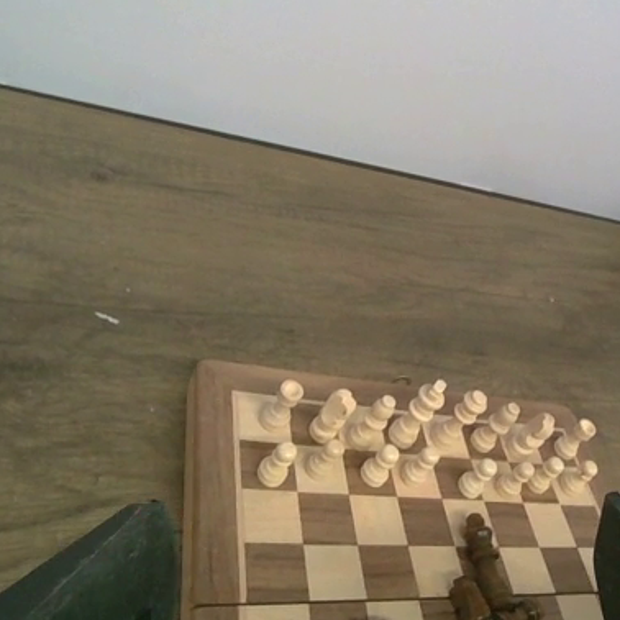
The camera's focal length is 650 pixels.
Camera view: the board at x=332, y=551 left or right of the gripper?
left

How far ahead, along the approach direction, is the board at x=332, y=551 from the gripper fingers? Answer in millimeters. Just the number.
175

